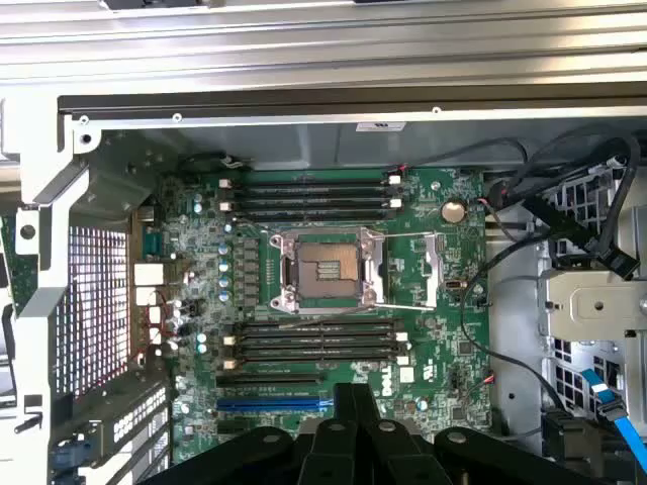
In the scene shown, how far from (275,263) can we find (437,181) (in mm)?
163

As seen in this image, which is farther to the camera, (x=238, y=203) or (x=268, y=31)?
(x=268, y=31)

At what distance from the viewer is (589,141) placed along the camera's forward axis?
0.269m

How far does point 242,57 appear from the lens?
1.245 ft

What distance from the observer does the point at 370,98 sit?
0.689 feet

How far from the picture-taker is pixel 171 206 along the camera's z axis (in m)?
0.359

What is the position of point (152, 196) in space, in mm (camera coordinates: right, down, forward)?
(-150, -44, 347)

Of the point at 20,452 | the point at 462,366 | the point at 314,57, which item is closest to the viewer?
the point at 20,452

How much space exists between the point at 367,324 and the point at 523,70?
0.277m

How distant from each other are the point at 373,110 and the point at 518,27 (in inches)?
10.30

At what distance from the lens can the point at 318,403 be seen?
34.3 centimetres

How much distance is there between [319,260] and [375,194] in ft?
0.251

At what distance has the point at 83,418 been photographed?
0.246 m

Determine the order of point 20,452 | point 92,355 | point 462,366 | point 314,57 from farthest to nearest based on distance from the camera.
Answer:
point 314,57, point 462,366, point 92,355, point 20,452

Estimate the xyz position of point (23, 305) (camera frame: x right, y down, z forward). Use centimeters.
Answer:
(-22.2, 4.3, 29.2)

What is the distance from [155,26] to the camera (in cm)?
38.5

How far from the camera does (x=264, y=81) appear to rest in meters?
0.377

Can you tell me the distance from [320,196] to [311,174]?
22mm

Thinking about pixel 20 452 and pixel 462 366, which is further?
pixel 462 366

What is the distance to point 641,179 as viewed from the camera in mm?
275

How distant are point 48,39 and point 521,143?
445 mm

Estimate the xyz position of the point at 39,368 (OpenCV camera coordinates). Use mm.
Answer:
(-147, 63, 204)

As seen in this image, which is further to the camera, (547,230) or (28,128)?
(547,230)
